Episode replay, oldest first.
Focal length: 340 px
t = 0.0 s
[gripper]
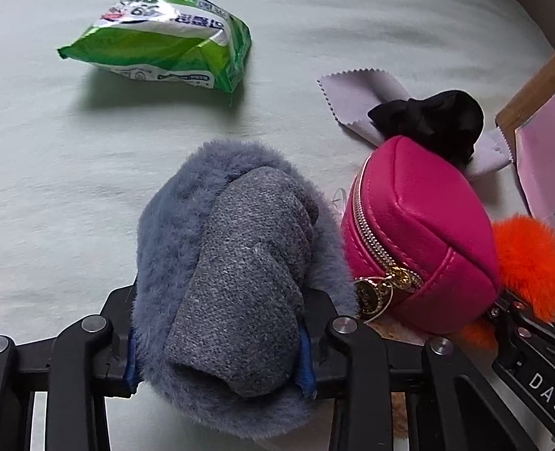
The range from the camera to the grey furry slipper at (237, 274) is 3 inches.
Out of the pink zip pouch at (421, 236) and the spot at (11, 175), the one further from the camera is the spot at (11, 175).
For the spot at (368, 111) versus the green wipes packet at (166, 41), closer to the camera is the green wipes packet at (166, 41).
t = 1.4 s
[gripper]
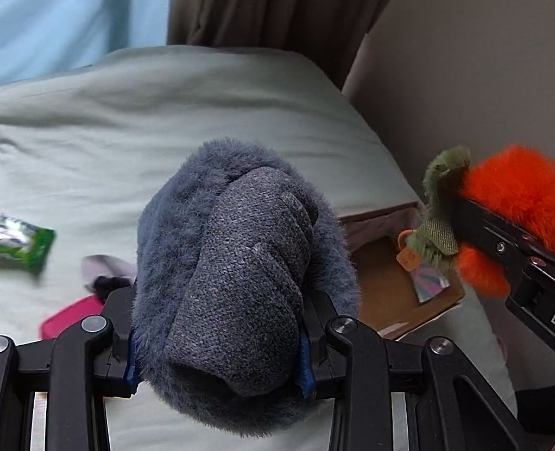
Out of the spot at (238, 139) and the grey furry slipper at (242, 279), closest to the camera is the grey furry slipper at (242, 279).
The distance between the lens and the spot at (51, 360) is 2 inches.
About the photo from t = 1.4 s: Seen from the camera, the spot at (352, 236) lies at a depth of 19 inches.
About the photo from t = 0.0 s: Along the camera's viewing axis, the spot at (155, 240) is 3 inches out.
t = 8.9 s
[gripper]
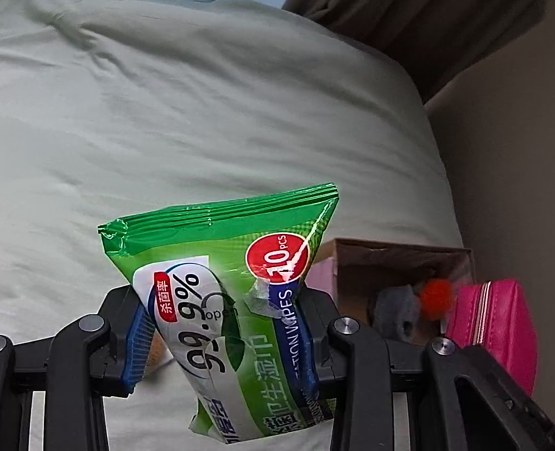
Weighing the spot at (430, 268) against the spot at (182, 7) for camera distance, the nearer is the spot at (182, 7).
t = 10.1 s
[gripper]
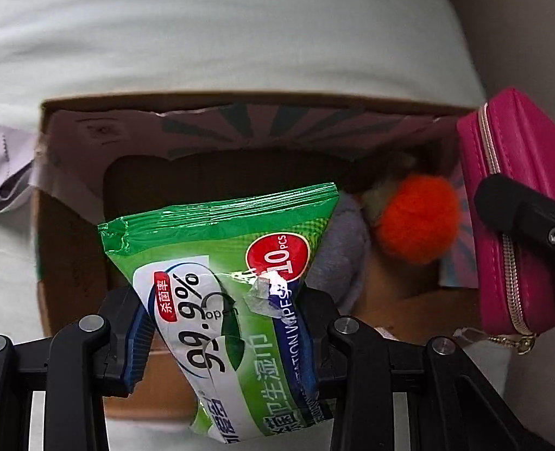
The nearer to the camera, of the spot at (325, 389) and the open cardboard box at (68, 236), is the spot at (325, 389).
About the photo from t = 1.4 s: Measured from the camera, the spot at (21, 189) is 16 inches away.
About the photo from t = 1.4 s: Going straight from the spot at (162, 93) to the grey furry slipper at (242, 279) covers 23 inches.
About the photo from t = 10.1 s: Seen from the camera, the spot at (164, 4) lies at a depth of 9 inches.
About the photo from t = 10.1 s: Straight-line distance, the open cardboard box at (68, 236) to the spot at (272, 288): 5 inches.
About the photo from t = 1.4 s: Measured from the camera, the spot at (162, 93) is 22 inches away.
